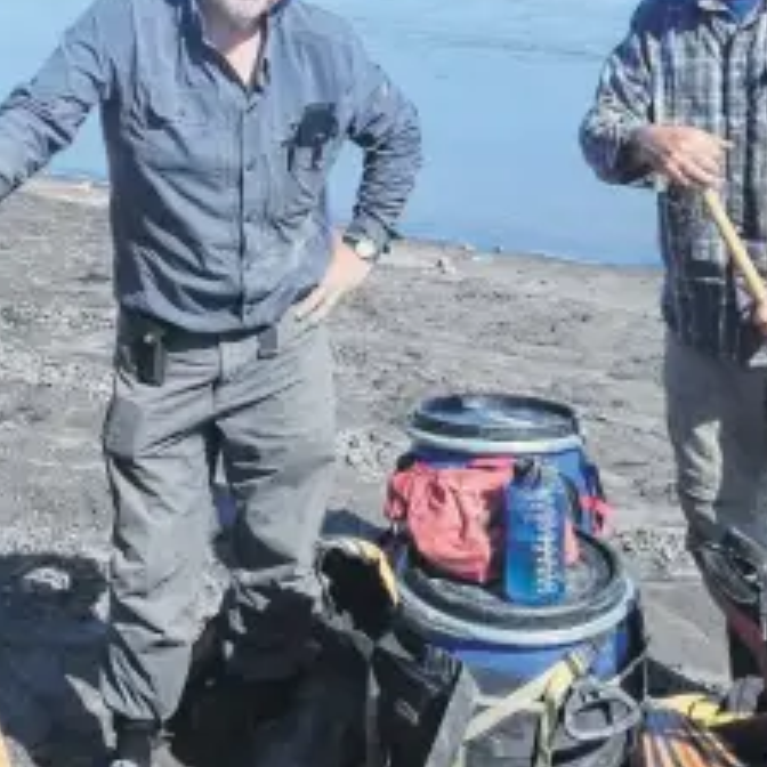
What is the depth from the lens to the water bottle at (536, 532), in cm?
337.1
